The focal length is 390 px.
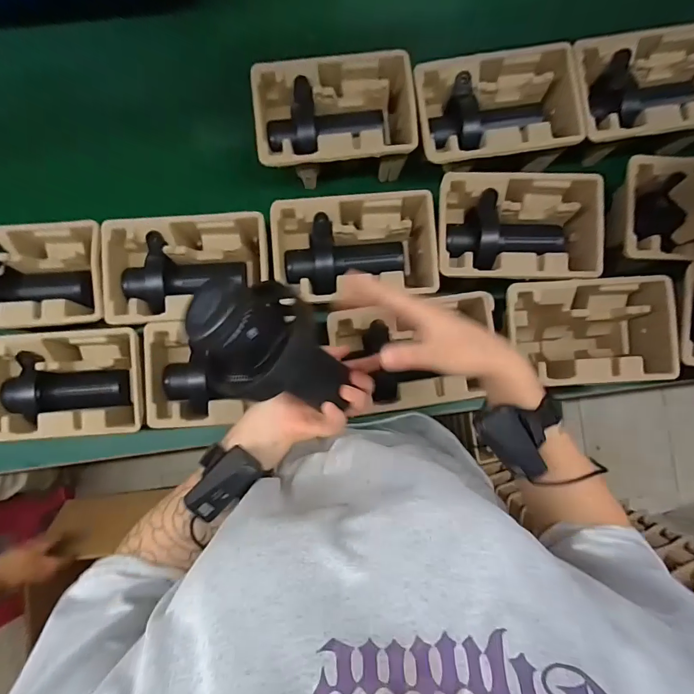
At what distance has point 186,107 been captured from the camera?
80.8 cm

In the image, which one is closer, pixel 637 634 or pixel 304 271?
pixel 637 634

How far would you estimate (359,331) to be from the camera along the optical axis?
1.861 ft

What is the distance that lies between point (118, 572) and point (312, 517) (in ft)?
0.658

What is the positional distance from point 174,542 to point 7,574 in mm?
849

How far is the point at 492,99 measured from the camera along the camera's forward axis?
60.5 centimetres

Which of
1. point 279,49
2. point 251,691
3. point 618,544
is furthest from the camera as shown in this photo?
point 279,49

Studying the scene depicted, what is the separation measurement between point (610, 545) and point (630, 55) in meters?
0.649

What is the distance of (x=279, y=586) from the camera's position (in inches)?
8.24

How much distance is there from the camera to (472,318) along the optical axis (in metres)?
0.574

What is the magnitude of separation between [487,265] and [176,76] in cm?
67.1

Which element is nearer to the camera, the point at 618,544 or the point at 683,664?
the point at 683,664

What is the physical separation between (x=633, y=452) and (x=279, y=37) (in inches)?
62.54

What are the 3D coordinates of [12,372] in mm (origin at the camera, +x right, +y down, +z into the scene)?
(-496, 42, 576)

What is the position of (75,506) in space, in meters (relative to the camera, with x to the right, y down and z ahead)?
(-0.754, 0.447, 1.046)

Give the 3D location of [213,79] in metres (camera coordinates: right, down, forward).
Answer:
(-0.261, -0.513, 0.815)

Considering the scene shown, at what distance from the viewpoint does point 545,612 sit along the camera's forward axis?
193 millimetres

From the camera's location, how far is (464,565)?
0.691ft

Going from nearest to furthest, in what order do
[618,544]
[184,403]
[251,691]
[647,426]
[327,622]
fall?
[251,691] → [327,622] → [618,544] → [184,403] → [647,426]

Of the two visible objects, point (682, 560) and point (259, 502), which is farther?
point (682, 560)

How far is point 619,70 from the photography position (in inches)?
24.56

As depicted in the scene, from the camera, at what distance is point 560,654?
172 mm

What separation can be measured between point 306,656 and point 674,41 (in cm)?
85.3
